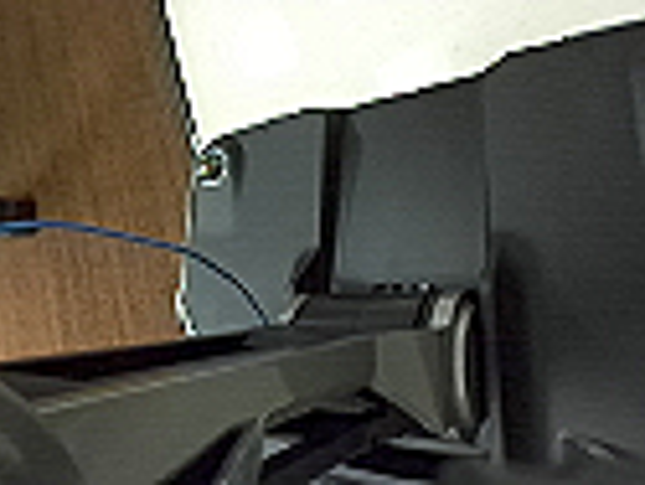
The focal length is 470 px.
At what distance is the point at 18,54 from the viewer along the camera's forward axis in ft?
4.554

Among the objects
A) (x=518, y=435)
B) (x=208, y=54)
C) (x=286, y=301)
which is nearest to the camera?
(x=518, y=435)

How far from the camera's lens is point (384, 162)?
549 millimetres

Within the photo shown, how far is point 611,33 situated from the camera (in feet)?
1.305

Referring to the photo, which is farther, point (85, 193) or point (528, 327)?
point (85, 193)

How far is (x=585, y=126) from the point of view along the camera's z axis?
1.312 feet

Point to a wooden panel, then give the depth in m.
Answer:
(49,167), 1.348 m

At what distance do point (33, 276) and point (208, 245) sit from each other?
3.366ft

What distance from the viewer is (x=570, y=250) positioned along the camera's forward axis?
39.1cm

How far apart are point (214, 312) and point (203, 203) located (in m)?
0.149

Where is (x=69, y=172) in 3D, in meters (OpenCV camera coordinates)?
(-0.692, -0.192, 1.305)

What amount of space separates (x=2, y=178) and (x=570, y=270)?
1626mm

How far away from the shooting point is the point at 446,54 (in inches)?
29.72

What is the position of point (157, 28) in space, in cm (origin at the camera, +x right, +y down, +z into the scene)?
(-37.5, -48.9, 107.5)

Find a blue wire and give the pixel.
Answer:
(100, 234)

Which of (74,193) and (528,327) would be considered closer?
(528,327)

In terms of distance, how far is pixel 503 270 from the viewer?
0.405m

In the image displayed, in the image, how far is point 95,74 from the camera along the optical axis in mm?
1193

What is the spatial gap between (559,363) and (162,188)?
3.046 feet
